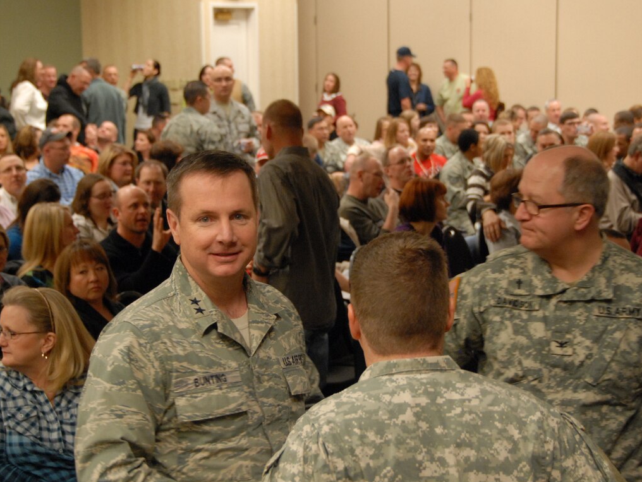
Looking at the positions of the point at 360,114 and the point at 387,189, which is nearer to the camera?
the point at 387,189

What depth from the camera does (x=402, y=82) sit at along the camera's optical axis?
39.4 ft

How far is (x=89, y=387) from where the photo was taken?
1560 mm

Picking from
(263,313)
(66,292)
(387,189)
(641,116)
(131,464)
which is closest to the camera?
(131,464)

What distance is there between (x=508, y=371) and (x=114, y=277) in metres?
2.23

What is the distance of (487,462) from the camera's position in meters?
1.32

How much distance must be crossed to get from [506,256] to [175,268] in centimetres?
97

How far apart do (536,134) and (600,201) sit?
7277 mm

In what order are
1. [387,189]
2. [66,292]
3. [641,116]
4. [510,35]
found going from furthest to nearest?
[510,35]
[641,116]
[387,189]
[66,292]

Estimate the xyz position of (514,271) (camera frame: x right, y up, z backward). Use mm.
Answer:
(507, -81, -2249)

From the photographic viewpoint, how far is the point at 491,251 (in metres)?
4.57

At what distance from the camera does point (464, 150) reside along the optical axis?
684cm

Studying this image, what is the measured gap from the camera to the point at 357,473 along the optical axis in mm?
1293

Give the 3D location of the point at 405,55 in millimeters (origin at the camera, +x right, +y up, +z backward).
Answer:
(1205, 2654, -12284)

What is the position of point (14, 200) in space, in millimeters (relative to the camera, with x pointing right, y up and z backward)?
(-2142, 282, -6002)

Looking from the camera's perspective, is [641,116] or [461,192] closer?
[461,192]

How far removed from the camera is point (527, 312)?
2.20 m

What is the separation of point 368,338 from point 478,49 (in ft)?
39.0

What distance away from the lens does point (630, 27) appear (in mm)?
11132

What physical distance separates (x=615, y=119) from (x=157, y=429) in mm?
8475

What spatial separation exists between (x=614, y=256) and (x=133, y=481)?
1372 mm

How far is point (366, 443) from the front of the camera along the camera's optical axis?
4.26ft

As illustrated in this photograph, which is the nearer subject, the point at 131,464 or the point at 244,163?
the point at 131,464
